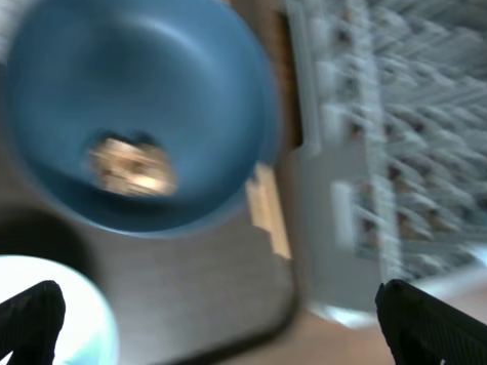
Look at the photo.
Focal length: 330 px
1. how much further does the gripper need to advance to be level with the dark blue bowl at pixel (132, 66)
~22.4 cm
2. hand lined up w/ the dark blue bowl to within 5 cm? Return a boolean.
false
